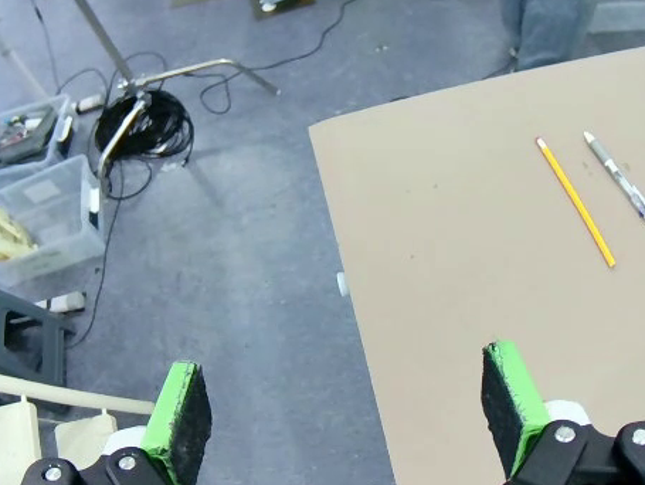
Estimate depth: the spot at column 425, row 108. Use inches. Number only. 25.6
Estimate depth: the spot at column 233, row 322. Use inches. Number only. 60.6
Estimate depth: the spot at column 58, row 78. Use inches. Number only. 90.6
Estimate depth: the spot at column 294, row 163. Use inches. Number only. 69.4
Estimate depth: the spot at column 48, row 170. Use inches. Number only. 68.4
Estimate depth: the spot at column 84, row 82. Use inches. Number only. 87.9
